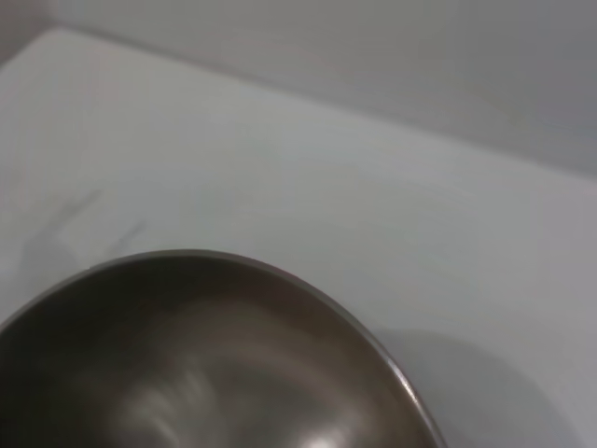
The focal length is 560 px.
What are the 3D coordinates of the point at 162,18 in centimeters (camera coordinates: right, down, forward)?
(-13.7, -19.9, 54.8)

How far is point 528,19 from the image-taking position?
1.130 feet

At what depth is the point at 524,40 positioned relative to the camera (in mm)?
357

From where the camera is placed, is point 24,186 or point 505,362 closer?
point 505,362

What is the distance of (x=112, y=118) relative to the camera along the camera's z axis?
549 millimetres

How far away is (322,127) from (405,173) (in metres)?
0.090

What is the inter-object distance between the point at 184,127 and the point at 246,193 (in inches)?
4.35

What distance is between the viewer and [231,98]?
529 millimetres

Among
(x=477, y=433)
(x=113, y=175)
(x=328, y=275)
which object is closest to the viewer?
(x=477, y=433)

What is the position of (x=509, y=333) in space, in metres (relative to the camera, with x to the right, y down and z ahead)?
(0.124, 0.066, 0.344)

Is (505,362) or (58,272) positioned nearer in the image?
(505,362)

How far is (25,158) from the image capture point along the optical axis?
21.23 inches

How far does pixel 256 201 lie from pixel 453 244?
0.510 feet

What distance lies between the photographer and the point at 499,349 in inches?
13.37

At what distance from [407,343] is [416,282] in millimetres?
45

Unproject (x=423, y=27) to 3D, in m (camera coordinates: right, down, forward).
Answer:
(0.081, -0.136, 0.390)

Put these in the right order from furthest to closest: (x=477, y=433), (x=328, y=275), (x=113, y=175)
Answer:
(x=113, y=175) > (x=328, y=275) > (x=477, y=433)

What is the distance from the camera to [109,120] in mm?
547

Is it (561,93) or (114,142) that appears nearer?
(561,93)

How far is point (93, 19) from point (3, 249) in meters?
0.286

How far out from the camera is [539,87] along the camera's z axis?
1.237 feet

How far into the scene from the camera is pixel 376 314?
36.9cm

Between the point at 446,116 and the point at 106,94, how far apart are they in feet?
1.116
